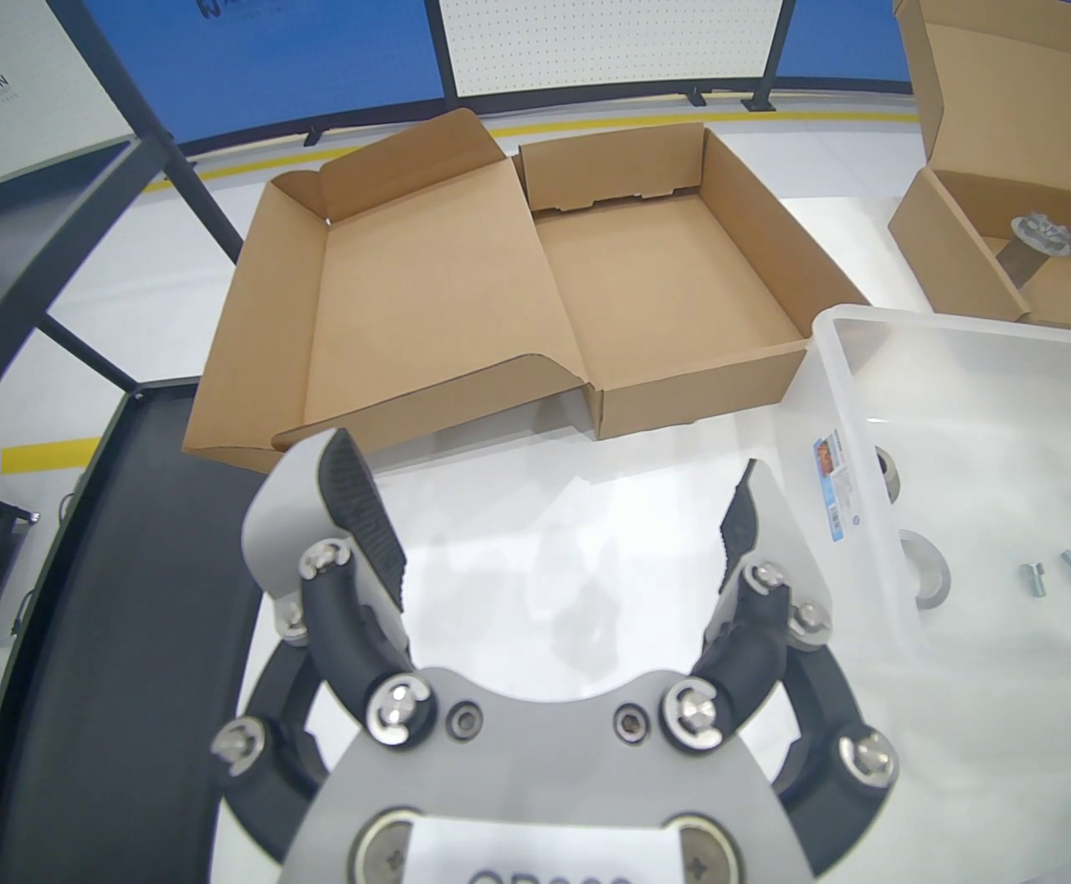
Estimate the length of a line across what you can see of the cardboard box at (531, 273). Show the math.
Physical size ≈ 43.9 cm
Endpoints: (225, 303), (818, 246)
Apparent size = √((818 - 225)² + (303 - 246)²) = 596 px
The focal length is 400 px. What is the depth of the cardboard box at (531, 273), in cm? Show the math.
Distance = focal length × physical size / apparent size = 400 × 43.9 / 596 = 29.5 cm
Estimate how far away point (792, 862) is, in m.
0.044
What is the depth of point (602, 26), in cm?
128.3
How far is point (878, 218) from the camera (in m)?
0.401
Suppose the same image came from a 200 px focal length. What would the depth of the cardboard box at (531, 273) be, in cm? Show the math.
Distance = focal length × physical size / apparent size = 200 × 43.9 / 596 = 14.7 cm
